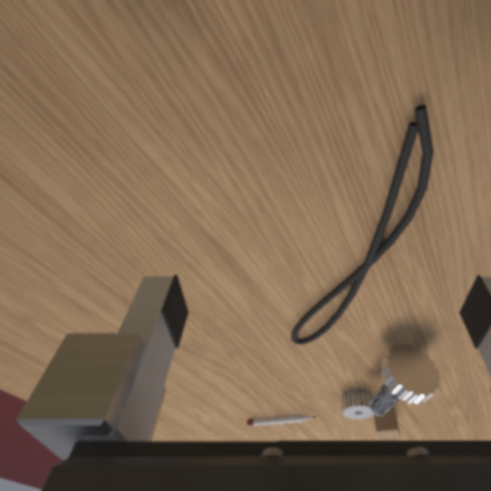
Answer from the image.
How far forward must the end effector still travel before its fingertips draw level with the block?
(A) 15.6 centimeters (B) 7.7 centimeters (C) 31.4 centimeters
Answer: B
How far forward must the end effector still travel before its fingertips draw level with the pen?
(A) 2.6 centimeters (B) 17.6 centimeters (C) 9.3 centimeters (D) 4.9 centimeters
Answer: C
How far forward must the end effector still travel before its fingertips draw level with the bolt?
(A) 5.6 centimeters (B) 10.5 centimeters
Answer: A
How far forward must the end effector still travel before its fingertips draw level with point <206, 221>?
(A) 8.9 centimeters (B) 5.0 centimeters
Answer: A
